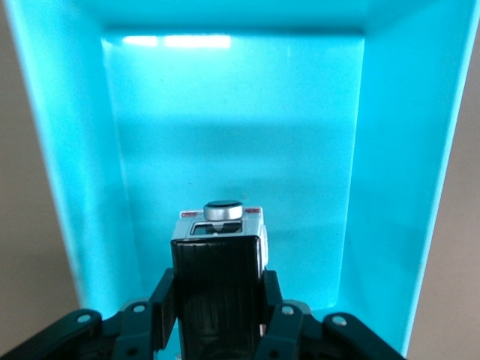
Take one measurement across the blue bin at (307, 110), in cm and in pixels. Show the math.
Real span ≈ 24.6 cm
Edges: (49, 177), (443, 177)
Apparent span = 443 - 49 = 394 px
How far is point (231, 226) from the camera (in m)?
0.155
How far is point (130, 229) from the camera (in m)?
0.263
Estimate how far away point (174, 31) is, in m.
0.219
